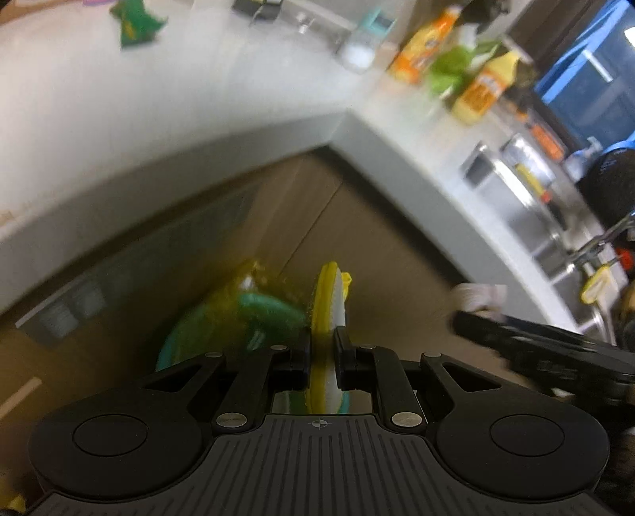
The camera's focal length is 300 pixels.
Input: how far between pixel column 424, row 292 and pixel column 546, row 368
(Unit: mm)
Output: 263 millimetres
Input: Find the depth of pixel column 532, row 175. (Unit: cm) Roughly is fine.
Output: 61 centimetres
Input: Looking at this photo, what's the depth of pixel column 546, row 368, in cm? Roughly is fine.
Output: 12 centimetres
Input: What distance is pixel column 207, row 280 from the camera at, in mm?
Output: 418 millimetres
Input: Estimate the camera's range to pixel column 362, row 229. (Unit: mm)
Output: 391 millimetres
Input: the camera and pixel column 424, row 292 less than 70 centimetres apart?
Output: yes
